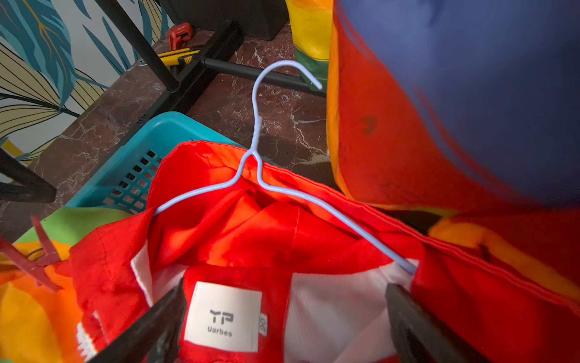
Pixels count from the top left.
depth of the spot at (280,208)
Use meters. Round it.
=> Maybe 0.15 m.
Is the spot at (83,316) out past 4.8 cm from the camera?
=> yes
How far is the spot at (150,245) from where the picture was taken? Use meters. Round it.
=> It's about 0.14 m away.
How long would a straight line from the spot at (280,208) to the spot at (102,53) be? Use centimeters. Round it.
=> That's roughly 66 cm.
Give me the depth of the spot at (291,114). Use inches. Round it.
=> Approximately 13 in.
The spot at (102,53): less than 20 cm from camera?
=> no
